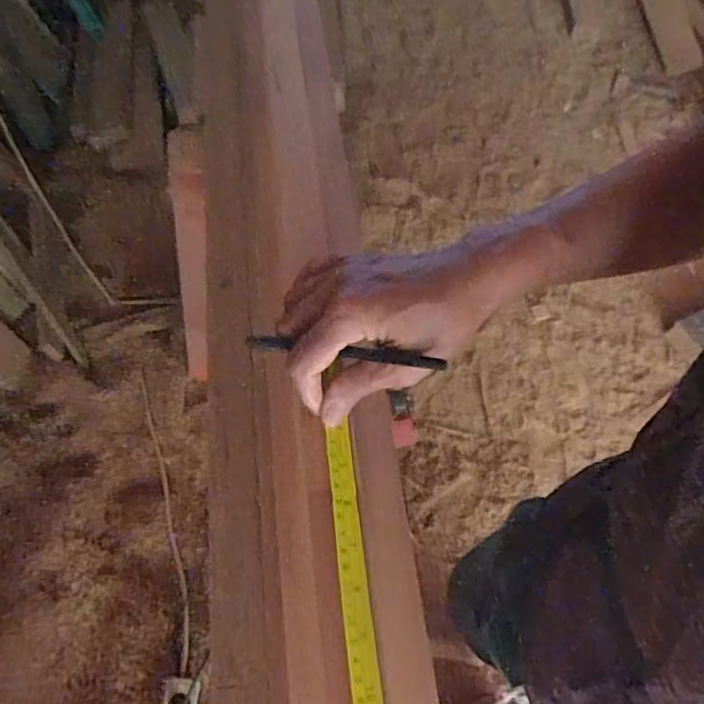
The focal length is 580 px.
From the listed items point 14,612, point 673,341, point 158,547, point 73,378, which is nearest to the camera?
point 14,612

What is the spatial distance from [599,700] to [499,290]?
24.1cm

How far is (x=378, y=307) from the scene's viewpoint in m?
0.346

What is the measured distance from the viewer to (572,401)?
1.389 m

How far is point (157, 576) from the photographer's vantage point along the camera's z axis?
3.378 ft

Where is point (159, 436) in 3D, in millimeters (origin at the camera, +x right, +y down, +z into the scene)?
(-392, 171, 1193)

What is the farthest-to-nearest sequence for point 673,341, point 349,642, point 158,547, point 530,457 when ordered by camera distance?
point 673,341
point 530,457
point 158,547
point 349,642

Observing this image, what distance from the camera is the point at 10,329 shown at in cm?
114.5

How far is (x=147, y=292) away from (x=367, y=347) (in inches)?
45.54

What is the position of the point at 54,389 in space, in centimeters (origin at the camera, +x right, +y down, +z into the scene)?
(-58.7, 7.5, 115.3)

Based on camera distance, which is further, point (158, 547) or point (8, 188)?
point (8, 188)

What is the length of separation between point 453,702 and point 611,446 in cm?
65.4

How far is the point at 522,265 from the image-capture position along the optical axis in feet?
1.147

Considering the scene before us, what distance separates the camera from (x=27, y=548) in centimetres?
99.6

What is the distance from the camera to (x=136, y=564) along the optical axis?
3.393 feet

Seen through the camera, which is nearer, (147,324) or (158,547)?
(158,547)

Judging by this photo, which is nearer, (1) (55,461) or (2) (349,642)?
(2) (349,642)

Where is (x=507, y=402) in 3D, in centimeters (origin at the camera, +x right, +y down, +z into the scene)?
(36.7, 11.9, 137.8)

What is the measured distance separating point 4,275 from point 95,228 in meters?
0.230

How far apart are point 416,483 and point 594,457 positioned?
0.415 metres

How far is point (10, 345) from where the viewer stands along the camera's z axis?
113.7 centimetres

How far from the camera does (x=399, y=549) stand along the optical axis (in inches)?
47.31

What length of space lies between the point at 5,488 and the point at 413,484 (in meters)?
0.778
